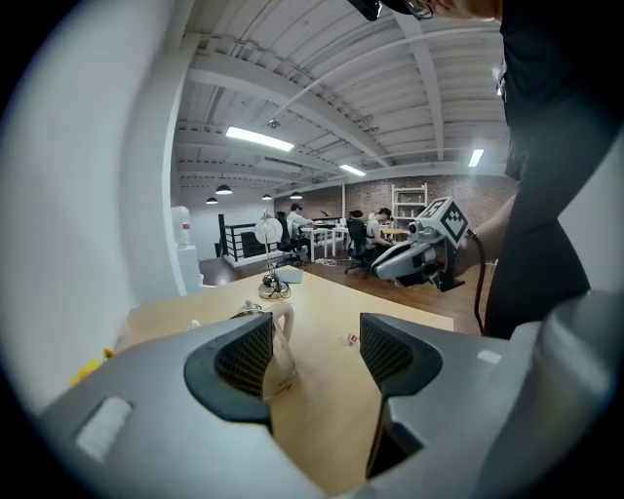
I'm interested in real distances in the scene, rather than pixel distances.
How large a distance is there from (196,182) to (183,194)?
663 mm

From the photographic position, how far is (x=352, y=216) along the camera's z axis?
2575mm

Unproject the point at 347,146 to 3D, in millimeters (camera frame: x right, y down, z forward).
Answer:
(921, -2722, 3493)

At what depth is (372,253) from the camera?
265.1 centimetres

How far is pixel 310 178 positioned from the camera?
5.318 m

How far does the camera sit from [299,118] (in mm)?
2268

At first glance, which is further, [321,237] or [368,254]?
[321,237]

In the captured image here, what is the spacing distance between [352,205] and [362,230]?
10.691 ft

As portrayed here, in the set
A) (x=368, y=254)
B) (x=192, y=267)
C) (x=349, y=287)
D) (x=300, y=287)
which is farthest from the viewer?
(x=368, y=254)

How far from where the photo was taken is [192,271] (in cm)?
138.7

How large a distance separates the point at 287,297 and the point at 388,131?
3810mm

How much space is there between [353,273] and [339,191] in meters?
3.549

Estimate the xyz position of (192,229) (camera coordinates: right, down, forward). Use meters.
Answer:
(-4.561, -0.652, 4.623)

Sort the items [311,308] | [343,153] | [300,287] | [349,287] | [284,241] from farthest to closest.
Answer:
[343,153] > [284,241] > [349,287] > [300,287] > [311,308]

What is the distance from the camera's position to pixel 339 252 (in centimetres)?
433.1

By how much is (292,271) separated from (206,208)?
580.9cm

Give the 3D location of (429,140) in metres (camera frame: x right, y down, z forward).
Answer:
(2.806, -2.574, 2.546)

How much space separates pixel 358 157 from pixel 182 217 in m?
4.850

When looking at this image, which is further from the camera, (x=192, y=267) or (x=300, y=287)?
(x=192, y=267)

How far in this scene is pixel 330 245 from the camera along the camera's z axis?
492.6cm

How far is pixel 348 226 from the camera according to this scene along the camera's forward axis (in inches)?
101.87

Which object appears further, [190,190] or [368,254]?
[190,190]

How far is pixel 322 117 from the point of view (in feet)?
6.022
